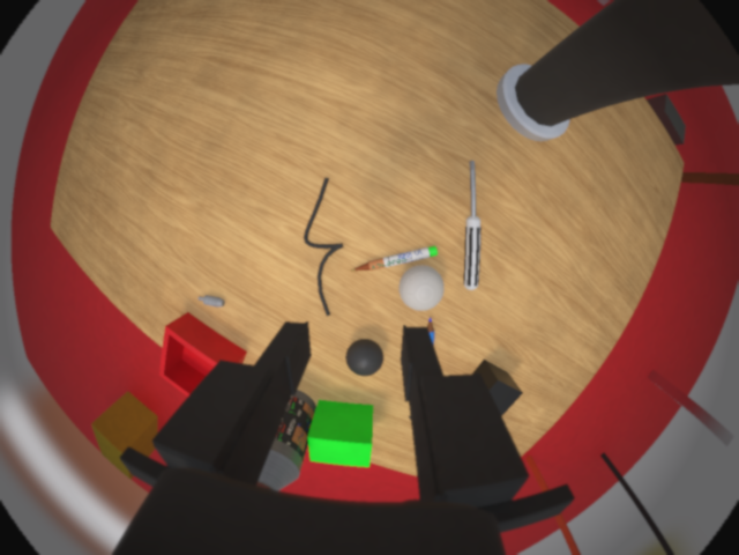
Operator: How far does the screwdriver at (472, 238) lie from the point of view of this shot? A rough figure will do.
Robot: Around 24 cm.
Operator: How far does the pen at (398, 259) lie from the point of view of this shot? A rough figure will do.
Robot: Around 25 cm.
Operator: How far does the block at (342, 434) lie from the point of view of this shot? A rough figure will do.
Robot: Around 25 cm.
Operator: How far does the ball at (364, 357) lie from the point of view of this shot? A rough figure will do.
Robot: Around 25 cm.
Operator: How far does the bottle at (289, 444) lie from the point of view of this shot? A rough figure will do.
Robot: Around 22 cm.
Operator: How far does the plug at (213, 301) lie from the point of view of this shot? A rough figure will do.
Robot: Around 27 cm.
